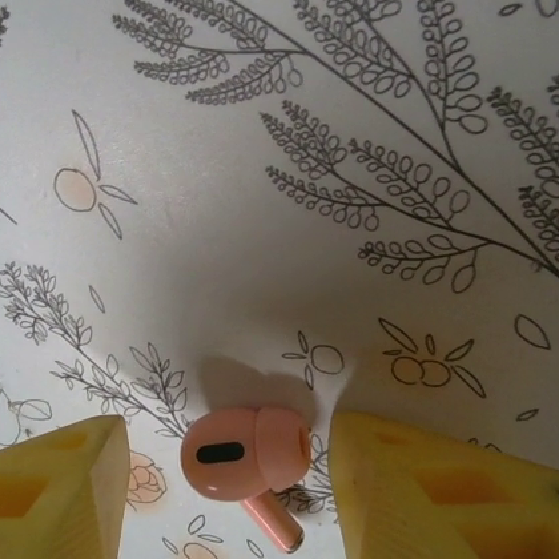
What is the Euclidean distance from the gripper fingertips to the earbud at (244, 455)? Around 5 millimetres
